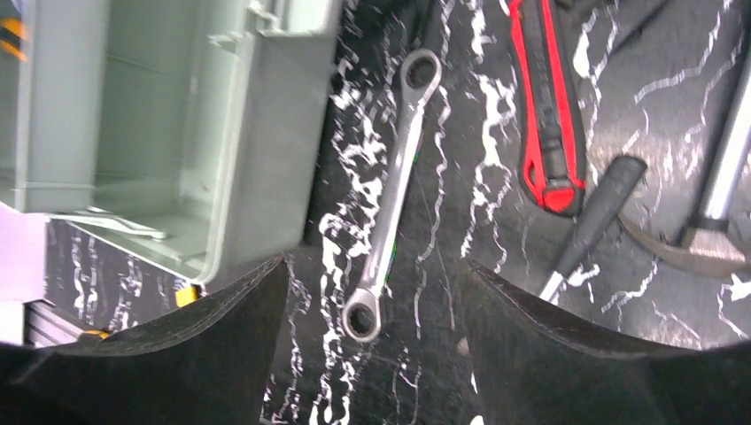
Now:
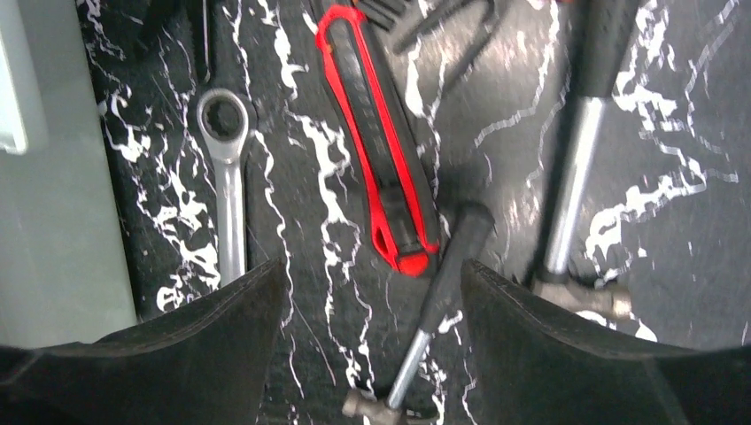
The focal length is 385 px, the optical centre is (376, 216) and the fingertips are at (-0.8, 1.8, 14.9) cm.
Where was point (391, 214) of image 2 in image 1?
[546, 147]
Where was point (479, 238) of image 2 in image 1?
[629, 180]
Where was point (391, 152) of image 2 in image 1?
[556, 98]
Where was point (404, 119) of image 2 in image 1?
[569, 77]
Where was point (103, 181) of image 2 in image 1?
[316, 120]
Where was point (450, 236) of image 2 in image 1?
[597, 185]
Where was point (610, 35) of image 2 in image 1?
out of view
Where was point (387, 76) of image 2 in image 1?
[561, 42]
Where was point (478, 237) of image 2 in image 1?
[628, 179]
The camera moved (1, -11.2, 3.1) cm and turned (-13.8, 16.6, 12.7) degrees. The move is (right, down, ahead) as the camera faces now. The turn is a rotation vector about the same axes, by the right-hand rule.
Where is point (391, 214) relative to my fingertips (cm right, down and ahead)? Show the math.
Same point in image 1: (546, 147)
Lens distortion: small
With the camera's turn undone = (546, 147) rotated by (13.8, -16.6, -12.7) degrees = (404, 30)
Disparity in y = 30 - 214 = -184 px
Pixels from centre = 30 - 216 = -186 px
Depth = (focal length · move down - pixels from centre · move ahead) / disparity = (385 · (-11.2) - (-186) · 3.1) / (-184) = (-4312 - (-576.6)) / (-184) = -3735.4 / (-184) = 20.3 cm
Right of the camera = (x - centre x) · depth / focal length = (391 - 376) · 20.3 / 385 = 0.8 cm
Down from the camera = (y - centre y) · depth / focal length = (214 - 216) · 20.3 / 385 = -0.1 cm
Offset = (right, down, depth) - fingertips = (0.8, -0.1, 20.3) - (-0.8, 1.8, 14.9) = (1.6, -1.9, 5.4) cm
Would the fingertips close on that exact spot? no
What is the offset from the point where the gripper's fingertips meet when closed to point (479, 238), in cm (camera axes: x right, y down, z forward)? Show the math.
Same point in image 1: (629, 180)
Lens distortion: small
With the camera's turn undone = (629, 180) rotated by (13.8, -16.6, -12.7) degrees = (480, 53)
Disparity in y = 53 - 238 = -185 px
Pixels from centre = 53 - 216 = -163 px
Depth = (focal length · move down - pixels from centre · move ahead) / disparity = (385 · (-11.2) - (-163) · 3.1) / (-185) = (-4312 - (-505.3)) / (-185) = -3806.7 / (-185) = 20.6 cm
Right of the camera = (x - centre x) · depth / focal length = (479 - 376) · 20.6 / 385 = 5.5 cm
Down from the camera = (y - centre y) · depth / focal length = (238 - 216) · 20.6 / 385 = 1.2 cm
Offset = (right, down, depth) - fingertips = (5.5, 1.2, 20.6) - (-0.8, 1.8, 14.9) = (6.3, -0.6, 5.7) cm
Would the fingertips close on that exact spot? no
